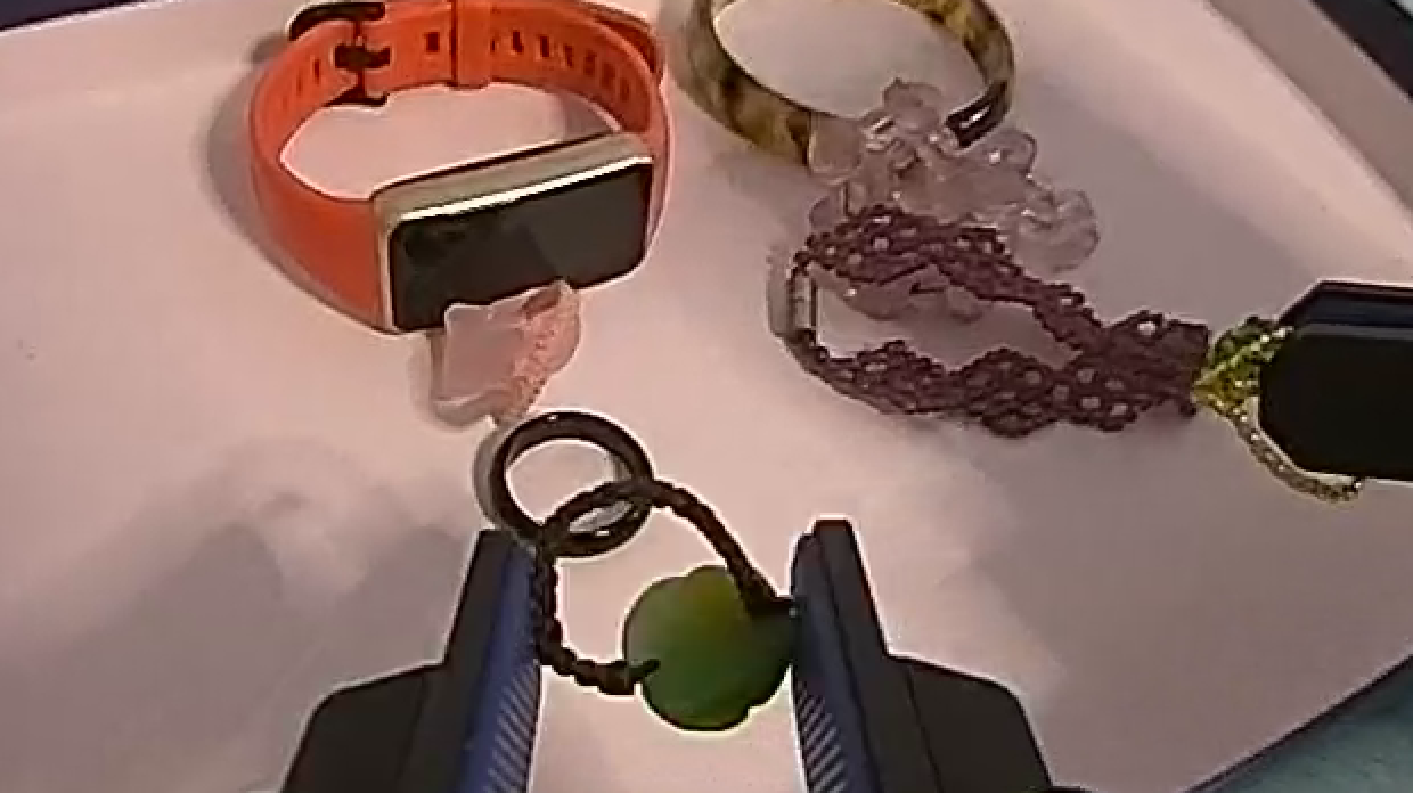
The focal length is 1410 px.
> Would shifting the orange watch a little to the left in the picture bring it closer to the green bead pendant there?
No.
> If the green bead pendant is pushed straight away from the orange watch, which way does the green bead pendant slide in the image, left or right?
Right.
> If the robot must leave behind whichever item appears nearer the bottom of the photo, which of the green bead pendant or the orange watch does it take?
The orange watch.
